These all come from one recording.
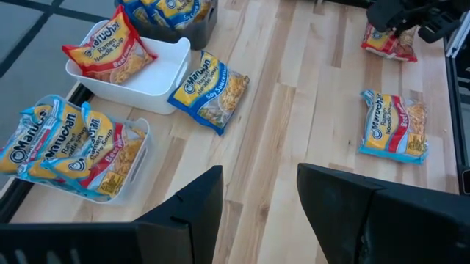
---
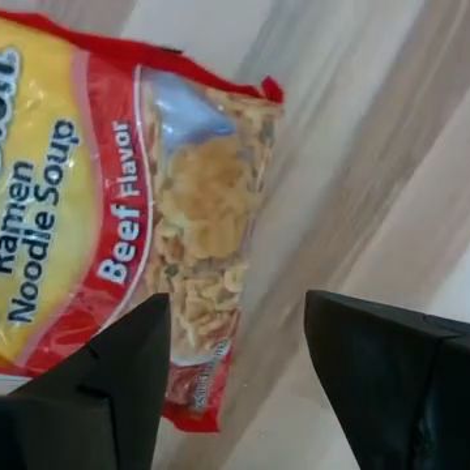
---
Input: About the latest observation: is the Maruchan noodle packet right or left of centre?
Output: left
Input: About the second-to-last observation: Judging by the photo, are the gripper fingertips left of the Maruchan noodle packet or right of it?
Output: left
